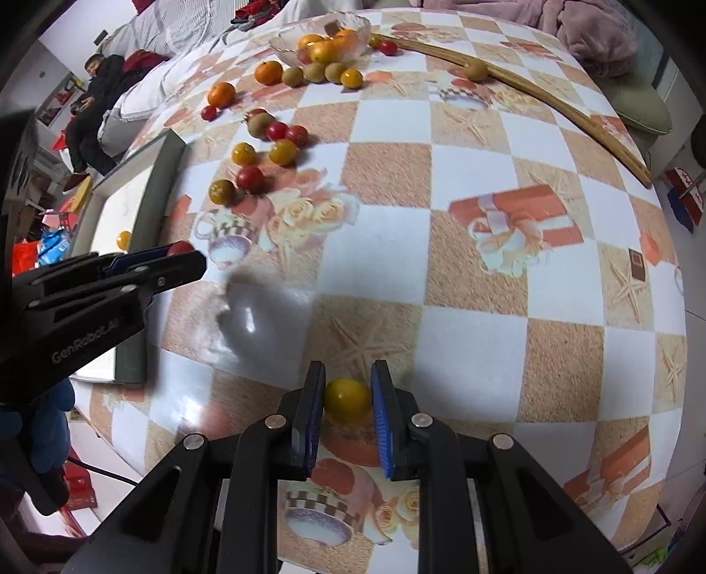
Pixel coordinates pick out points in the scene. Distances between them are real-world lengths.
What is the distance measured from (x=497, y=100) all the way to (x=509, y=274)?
18.4 centimetres

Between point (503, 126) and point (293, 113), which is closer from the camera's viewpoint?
point (503, 126)

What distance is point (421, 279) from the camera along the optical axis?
0.15 m

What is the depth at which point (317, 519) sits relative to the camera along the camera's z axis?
0.408 feet

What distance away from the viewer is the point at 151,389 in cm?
17.9

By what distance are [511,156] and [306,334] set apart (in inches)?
8.01

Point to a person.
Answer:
[88,110]

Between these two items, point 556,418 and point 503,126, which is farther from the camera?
point 503,126

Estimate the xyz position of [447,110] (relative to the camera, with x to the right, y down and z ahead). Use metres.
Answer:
(0.088, -0.168, 0.183)

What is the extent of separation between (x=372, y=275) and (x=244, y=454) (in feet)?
0.40

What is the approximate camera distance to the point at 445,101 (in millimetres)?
186

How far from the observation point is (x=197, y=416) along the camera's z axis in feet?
0.54

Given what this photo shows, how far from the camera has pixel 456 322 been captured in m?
0.14

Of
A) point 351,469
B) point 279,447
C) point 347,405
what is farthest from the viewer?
point 351,469

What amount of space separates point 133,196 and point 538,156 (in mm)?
445

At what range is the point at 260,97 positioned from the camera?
0.25 meters

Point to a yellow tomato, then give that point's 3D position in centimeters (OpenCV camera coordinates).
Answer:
(347, 398), at (0.0, 4.3, 11.3)

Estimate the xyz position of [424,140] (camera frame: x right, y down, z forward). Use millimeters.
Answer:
(61, -125, 179)

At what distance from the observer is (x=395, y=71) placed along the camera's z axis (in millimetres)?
210
